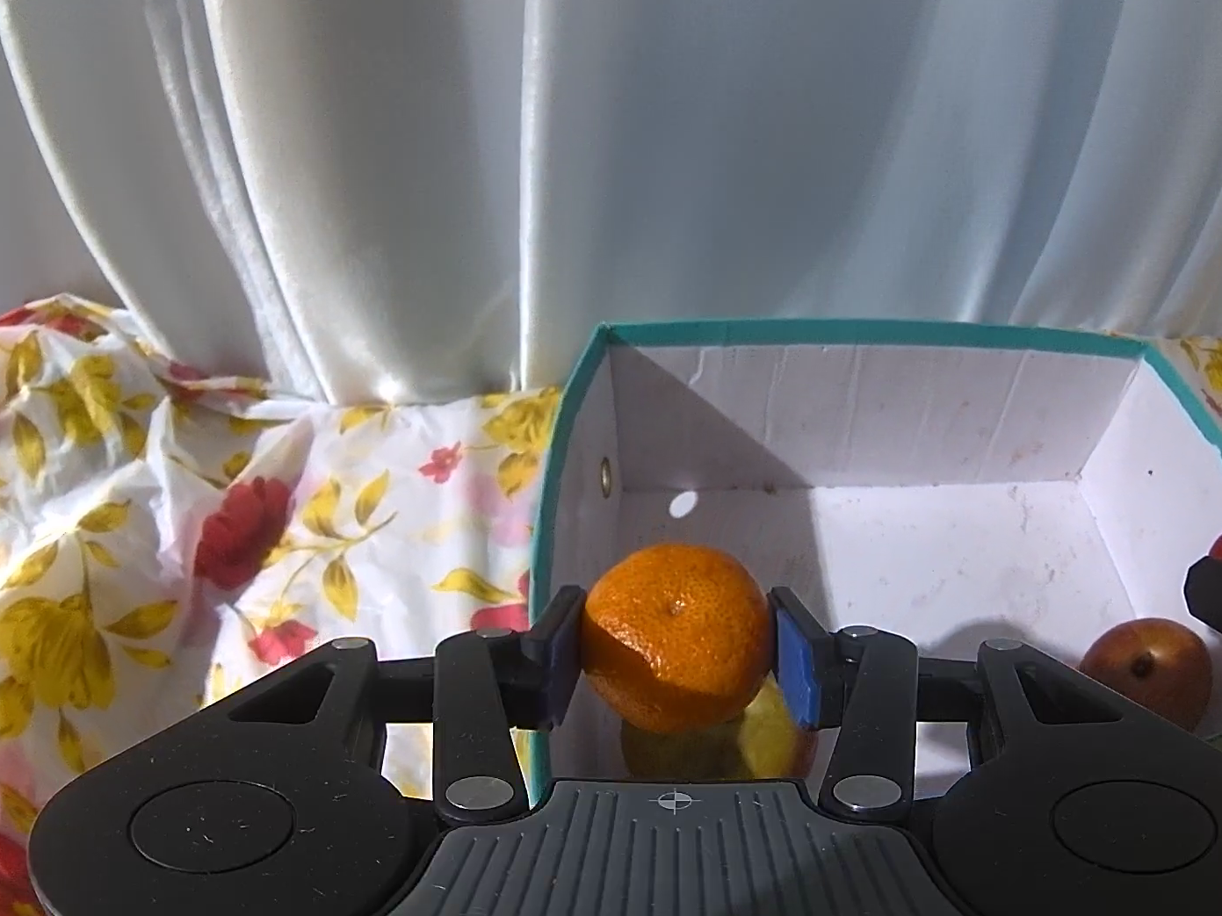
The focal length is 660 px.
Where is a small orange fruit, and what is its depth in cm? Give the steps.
Pixel: (677, 638)
Edges: (581, 638), (771, 638)
Apparent size = 771 − 581 = 190 px
True size ≈ 3.7 cm
Depth = focal length × true size / apparent size = 660 × 3.7 / 190 = 12.9 cm
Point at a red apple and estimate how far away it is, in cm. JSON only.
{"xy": [1155, 662], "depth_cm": 20.7}
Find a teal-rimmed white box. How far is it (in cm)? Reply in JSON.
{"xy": [956, 487], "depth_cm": 34.6}
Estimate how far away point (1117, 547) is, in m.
0.302
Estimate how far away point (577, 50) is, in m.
0.256
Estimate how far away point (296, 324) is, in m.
0.348
